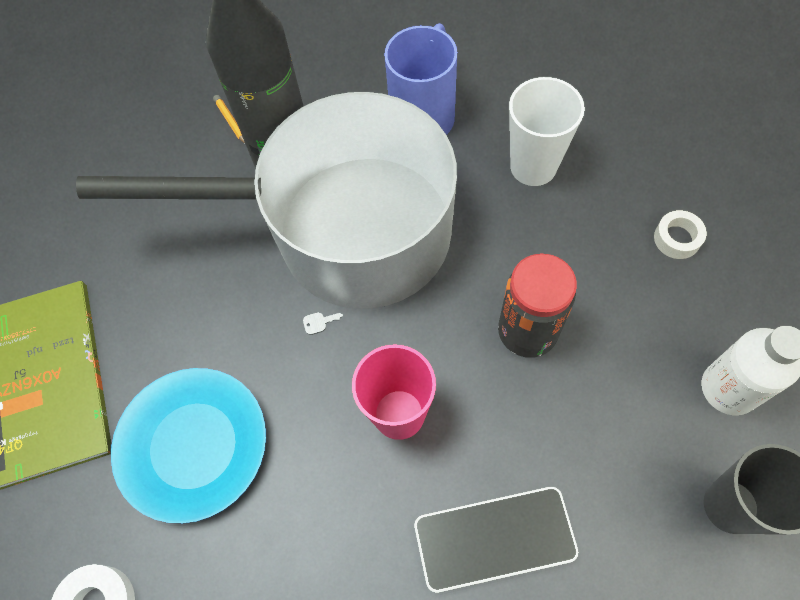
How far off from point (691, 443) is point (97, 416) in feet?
1.938

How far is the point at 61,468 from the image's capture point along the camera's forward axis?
0.713 metres

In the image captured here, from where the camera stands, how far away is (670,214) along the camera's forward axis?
0.778 m

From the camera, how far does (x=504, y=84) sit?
0.883m

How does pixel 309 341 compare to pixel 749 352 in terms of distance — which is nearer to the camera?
pixel 749 352

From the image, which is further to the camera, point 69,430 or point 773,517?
point 69,430

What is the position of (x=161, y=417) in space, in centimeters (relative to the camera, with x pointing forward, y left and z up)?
(72.5, 24.2, -11.9)

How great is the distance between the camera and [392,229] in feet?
2.634

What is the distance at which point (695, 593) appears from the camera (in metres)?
0.642

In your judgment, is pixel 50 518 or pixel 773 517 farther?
pixel 50 518

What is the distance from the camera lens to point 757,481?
0.652 meters

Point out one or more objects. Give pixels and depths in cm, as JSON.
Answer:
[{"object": "key", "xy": [318, 322], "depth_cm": 76.2}, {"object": "mug", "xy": [421, 63], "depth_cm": 83.5}]

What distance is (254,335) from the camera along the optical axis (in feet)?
2.502

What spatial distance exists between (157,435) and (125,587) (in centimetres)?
14.3

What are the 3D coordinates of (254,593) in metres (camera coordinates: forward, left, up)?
(0.658, 0.134, -0.271)

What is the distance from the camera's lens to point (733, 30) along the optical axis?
0.902m

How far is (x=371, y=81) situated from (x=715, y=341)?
506mm

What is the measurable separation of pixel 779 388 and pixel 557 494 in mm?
217
